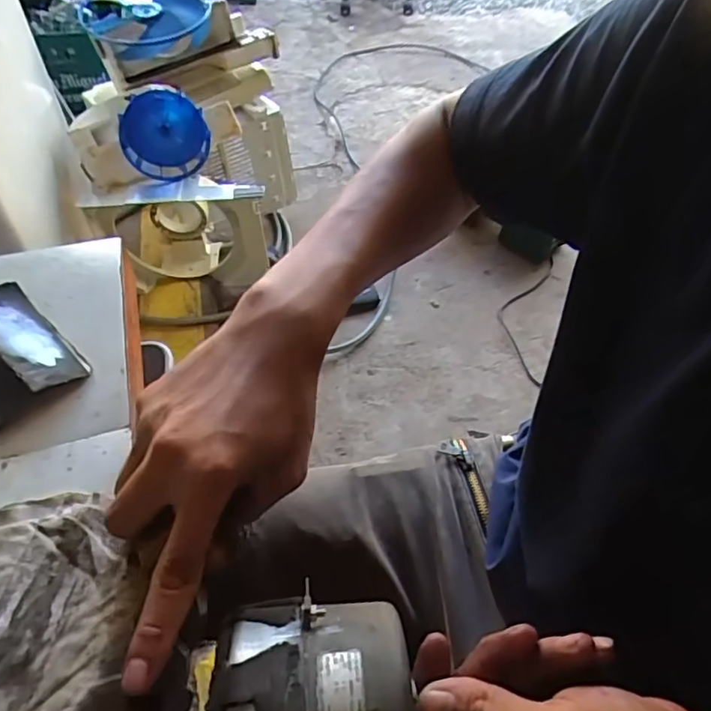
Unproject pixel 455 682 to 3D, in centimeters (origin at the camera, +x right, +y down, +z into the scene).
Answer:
(4.9, 15.8, 27.9)

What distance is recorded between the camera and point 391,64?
2.173m

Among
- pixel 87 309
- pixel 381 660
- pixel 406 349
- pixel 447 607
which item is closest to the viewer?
pixel 381 660

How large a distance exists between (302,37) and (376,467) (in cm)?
216.7

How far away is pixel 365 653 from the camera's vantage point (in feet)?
0.853

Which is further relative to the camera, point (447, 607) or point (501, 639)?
point (447, 607)

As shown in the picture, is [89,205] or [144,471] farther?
[89,205]

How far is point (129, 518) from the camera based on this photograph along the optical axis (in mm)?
307

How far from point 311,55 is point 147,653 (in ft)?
7.524

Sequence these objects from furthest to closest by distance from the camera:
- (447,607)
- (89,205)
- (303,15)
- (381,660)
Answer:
(303,15) → (89,205) → (447,607) → (381,660)

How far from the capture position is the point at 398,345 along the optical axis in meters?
1.366

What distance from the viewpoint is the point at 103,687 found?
280mm

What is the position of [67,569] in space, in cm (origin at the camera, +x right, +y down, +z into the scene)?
(-15.5, 11.5, 31.4)

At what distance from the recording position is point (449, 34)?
2.372m

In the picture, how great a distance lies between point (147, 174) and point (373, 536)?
0.983 m

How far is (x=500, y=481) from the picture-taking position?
1.665ft

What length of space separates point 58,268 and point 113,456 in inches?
7.01

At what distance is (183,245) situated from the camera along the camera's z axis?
4.695ft

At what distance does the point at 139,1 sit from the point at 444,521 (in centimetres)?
132.9

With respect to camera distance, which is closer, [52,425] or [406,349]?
[52,425]

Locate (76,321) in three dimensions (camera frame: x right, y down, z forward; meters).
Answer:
(-0.204, -0.025, 0.421)

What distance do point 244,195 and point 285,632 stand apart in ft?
3.486

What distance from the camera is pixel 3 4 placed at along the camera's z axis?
103.3cm
